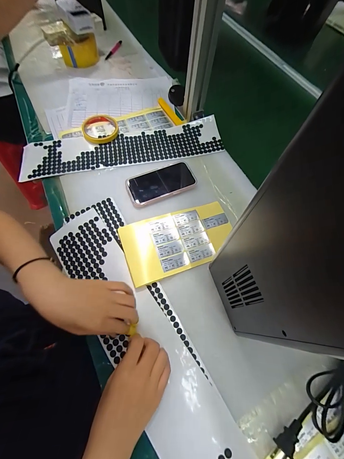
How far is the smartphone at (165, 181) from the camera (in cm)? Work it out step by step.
Edge pixels: (129, 195), (192, 174)
True size across the line of sight ≈ 15.0 cm
Size in pixels = √((192 − 129)² + (195 − 174)²) = 66 px
Focal length ≈ 210 px
Distance from the camera = focal length × true size ÷ size in pixels = 210 × 15.0 ÷ 66 = 47.7 cm
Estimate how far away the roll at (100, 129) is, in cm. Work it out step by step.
Edge pixels: (81, 129), (119, 129)
True size across the line of sight ≈ 9.4 cm
Size in pixels = 119 − 81 = 38 px
Distance from the camera = focal length × true size ÷ size in pixels = 210 × 9.4 ÷ 38 = 51.9 cm
